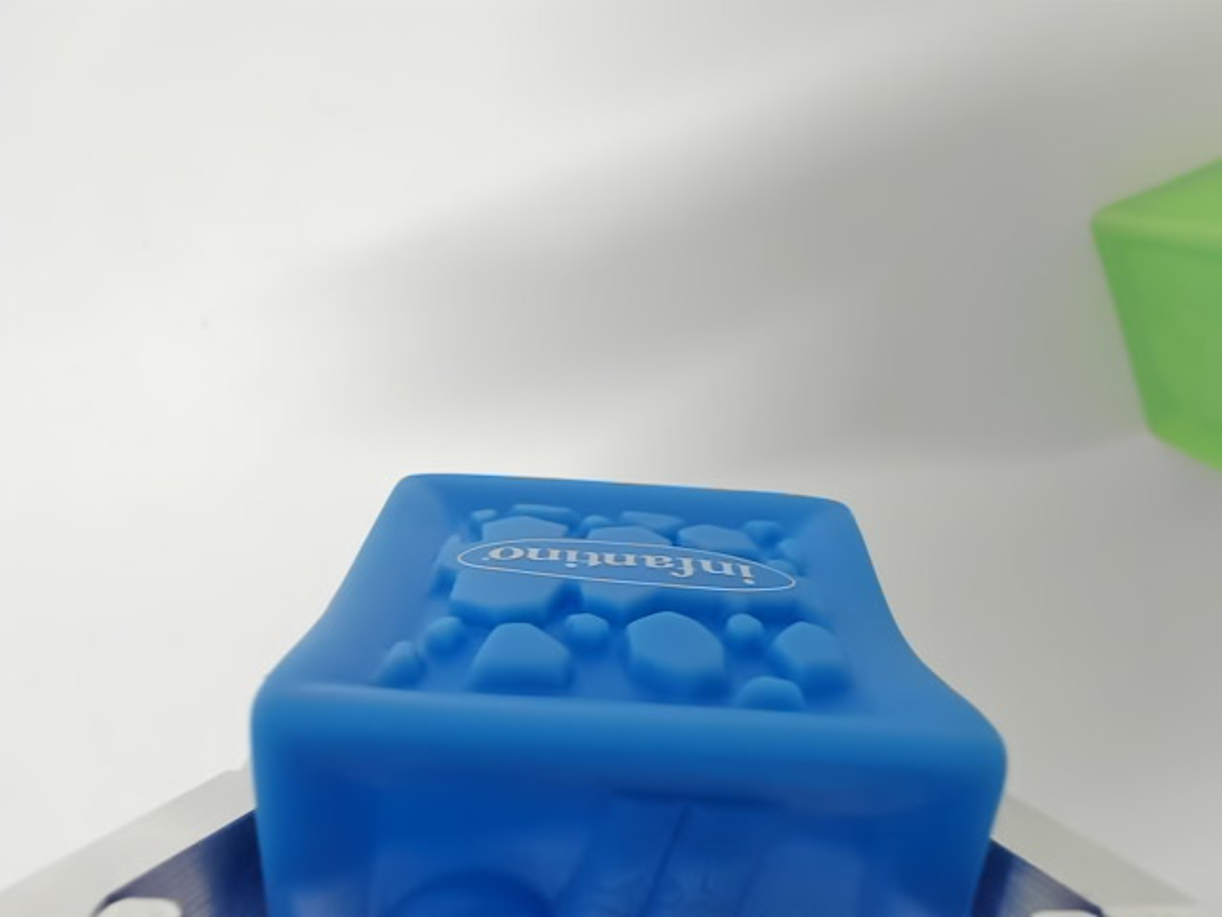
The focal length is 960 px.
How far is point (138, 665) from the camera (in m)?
0.240
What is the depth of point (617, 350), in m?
0.215
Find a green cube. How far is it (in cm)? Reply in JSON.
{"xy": [1159, 237], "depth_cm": 18.3}
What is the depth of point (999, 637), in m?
0.234
